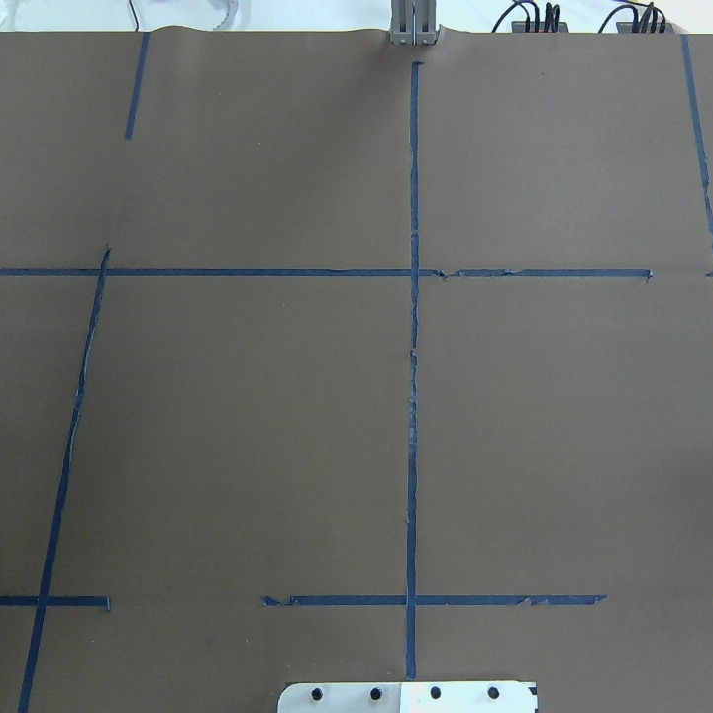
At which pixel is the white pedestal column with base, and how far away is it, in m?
(356, 696), 0.710 m
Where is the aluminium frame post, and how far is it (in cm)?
(412, 22), 99.0 cm
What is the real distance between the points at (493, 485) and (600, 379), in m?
0.189
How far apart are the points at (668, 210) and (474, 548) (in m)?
0.518
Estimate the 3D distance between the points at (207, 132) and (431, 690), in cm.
77.6
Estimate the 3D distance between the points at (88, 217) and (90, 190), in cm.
3.8
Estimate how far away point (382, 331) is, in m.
0.865
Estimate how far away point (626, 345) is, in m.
0.863
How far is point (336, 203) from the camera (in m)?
0.934
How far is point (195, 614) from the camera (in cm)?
74.8
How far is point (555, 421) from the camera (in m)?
0.828
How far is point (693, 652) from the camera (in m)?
0.739
